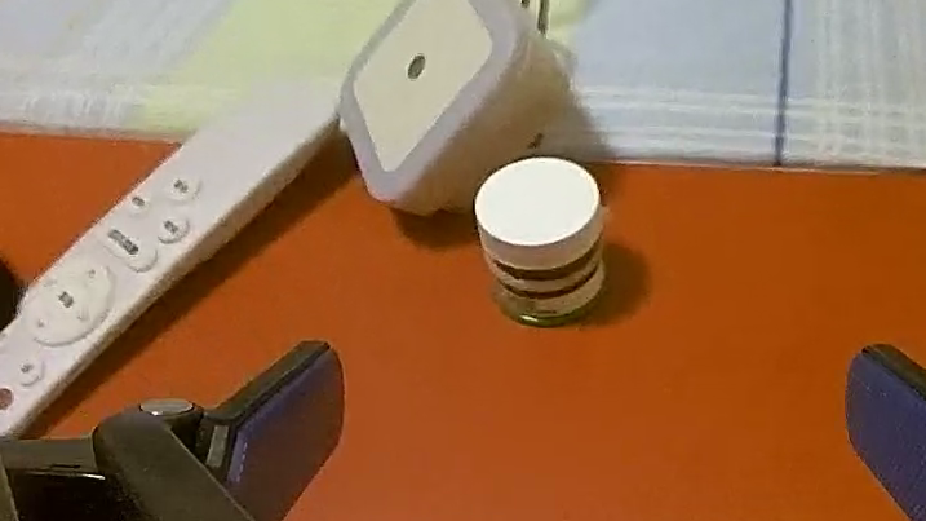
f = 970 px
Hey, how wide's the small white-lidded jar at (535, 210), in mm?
approx. 30 millimetres
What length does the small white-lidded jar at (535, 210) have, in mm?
approx. 43 millimetres
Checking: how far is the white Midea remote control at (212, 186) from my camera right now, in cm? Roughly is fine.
approx. 27 centimetres
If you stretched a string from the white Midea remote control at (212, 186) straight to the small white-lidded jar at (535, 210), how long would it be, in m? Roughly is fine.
approx. 0.10 metres
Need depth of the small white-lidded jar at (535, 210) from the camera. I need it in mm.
approx. 236 millimetres
